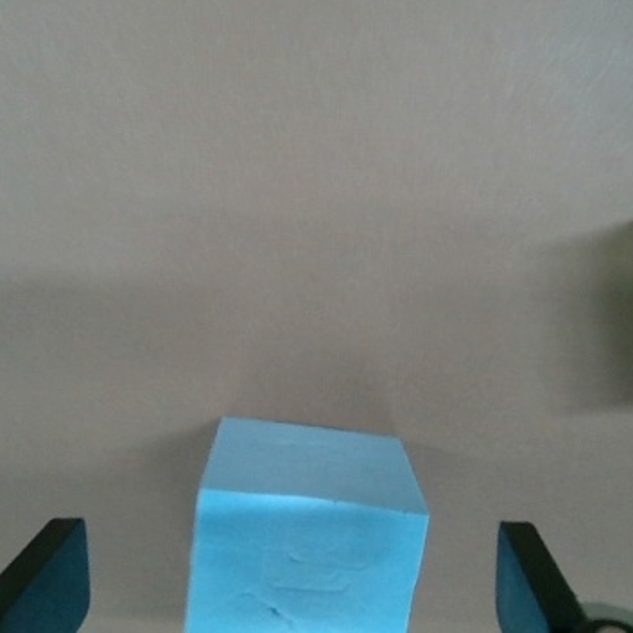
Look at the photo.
fingers to the light blue block at (312, 519) how far
I need it in cm. Number only.
1.2

